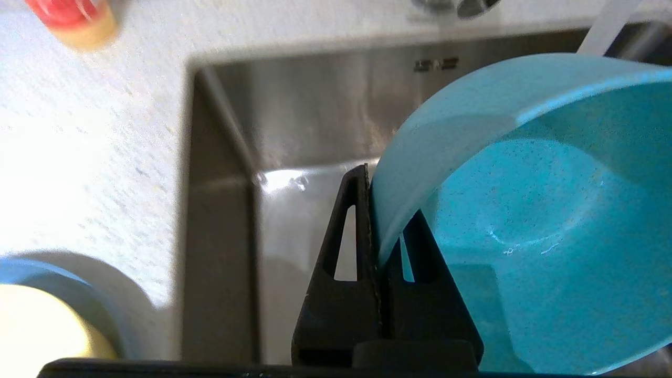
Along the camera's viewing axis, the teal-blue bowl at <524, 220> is 153 millimetres out.
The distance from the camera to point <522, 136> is 136 millimetres.
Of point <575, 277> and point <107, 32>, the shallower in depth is point <575, 277>.
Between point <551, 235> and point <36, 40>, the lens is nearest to point <551, 235>.
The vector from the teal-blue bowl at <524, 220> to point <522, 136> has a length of 40 millimetres.
